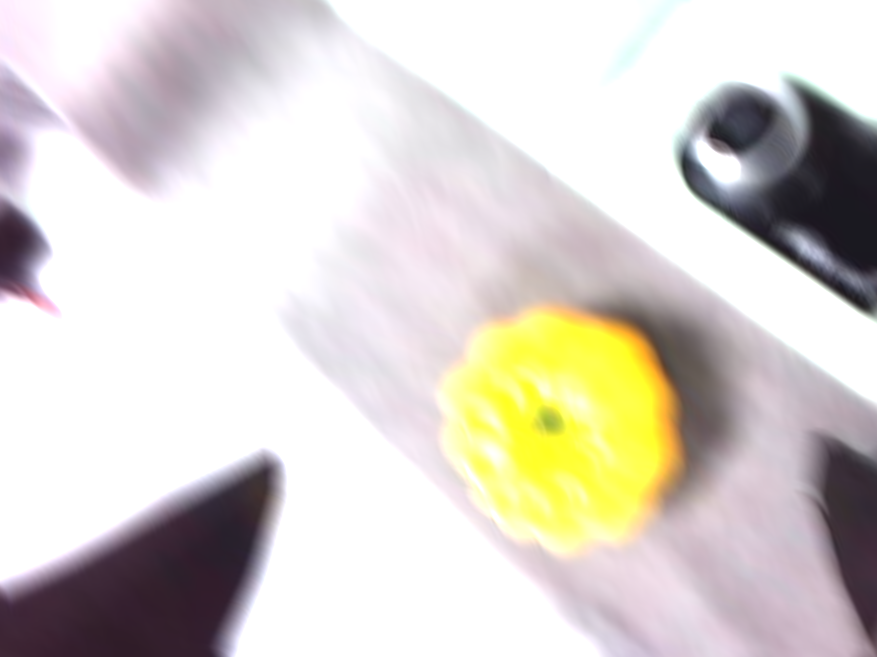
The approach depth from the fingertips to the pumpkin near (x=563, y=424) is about 0.127 metres.
